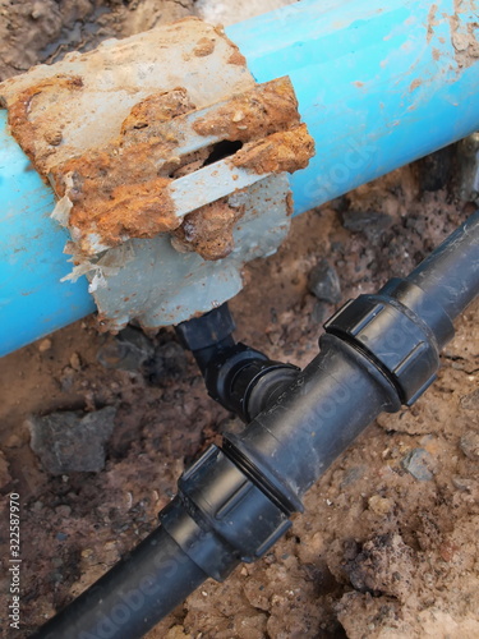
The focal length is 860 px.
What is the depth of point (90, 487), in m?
0.812
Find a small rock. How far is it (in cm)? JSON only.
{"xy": [72, 440], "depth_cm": 80.1}
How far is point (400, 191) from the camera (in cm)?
92.2
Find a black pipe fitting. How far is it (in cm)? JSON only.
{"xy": [233, 364], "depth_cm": 74.6}
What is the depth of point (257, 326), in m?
0.893
